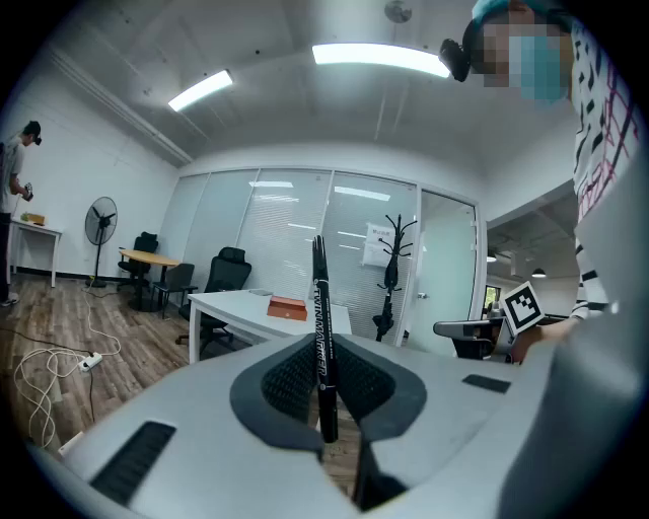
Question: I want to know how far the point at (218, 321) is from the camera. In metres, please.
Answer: 1.21 metres

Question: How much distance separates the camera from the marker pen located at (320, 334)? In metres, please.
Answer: 0.10 metres

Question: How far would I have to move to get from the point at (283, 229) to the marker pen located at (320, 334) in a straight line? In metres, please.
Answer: 1.88 metres

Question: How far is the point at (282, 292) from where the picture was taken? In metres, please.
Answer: 1.76 metres

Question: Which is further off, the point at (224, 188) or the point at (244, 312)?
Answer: The point at (224, 188)

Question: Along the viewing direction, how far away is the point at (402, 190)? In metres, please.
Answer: 1.74 metres

